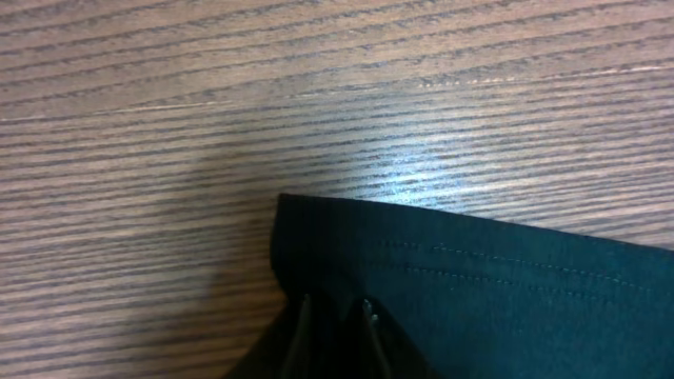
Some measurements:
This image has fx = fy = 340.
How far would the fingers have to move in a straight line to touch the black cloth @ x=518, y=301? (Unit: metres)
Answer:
0.054 metres
